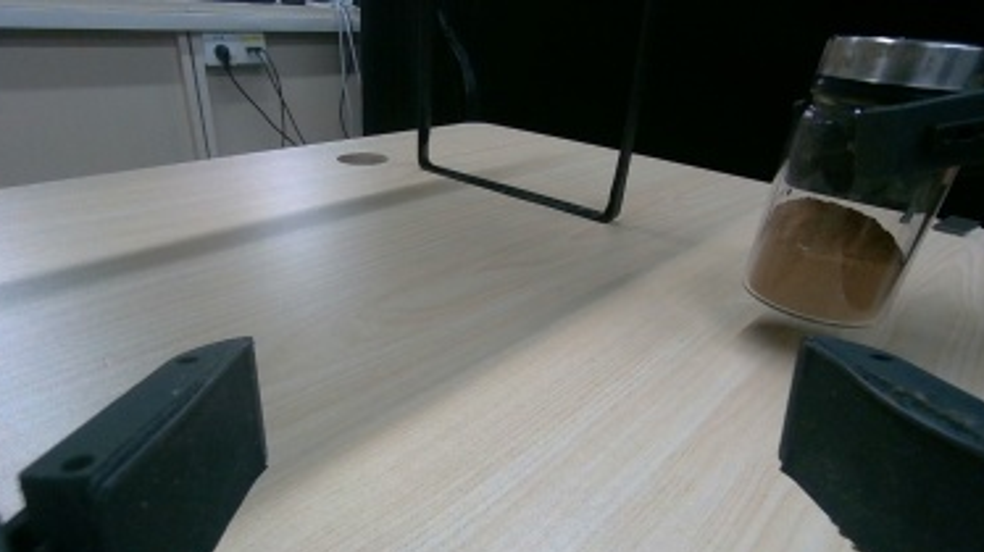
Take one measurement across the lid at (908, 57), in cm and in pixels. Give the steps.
Physical size ≈ 1.6 cm
Edge pixels: (906, 84), (911, 39)
Size in pixels = √((911 − 906)² + (84 − 39)²) = 45 px
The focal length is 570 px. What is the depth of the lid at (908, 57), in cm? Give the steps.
Distance from the camera = focal length × physical size / size in pixels = 570 × 1.6 / 45 = 20.3 cm
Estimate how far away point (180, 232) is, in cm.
36.1
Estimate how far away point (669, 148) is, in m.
1.174
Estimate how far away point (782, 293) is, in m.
0.258
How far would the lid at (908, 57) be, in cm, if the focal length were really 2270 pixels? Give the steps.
Distance from the camera = focal length × physical size / size in pixels = 2270 × 1.6 / 45 = 80.7 cm
